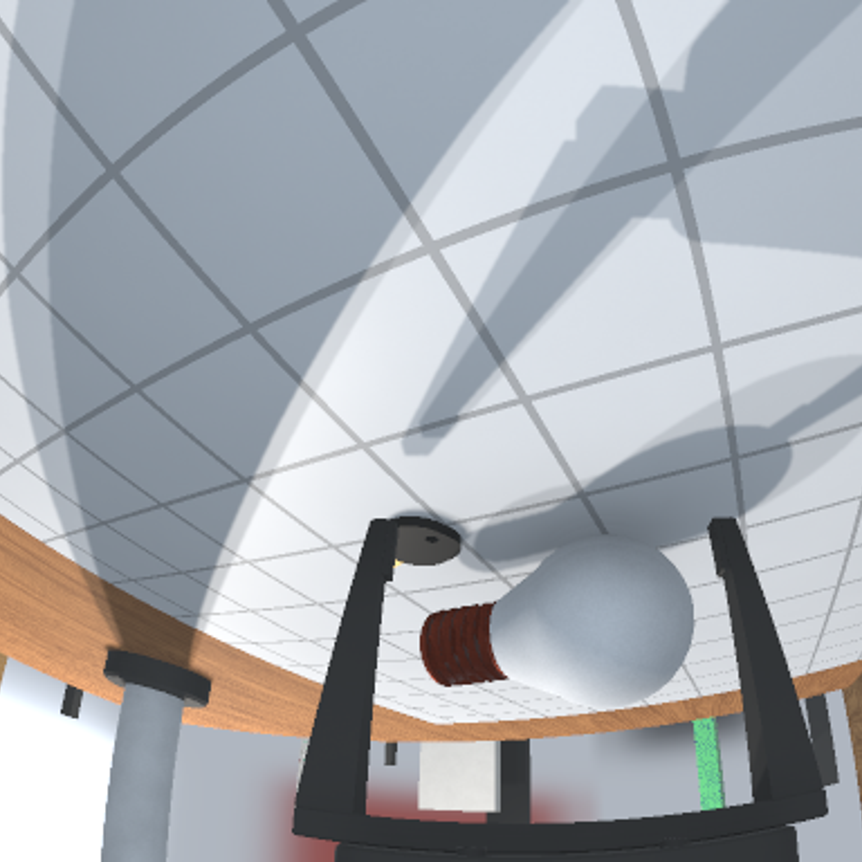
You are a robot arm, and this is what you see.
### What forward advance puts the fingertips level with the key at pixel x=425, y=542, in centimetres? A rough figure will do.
About 1 centimeter

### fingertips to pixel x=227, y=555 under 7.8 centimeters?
No

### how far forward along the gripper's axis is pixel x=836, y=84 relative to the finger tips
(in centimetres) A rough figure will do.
About 1 centimeter

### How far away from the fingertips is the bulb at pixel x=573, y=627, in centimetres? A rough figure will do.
About 3 centimeters

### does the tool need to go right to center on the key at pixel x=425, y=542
No

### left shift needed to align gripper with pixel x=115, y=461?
Yes

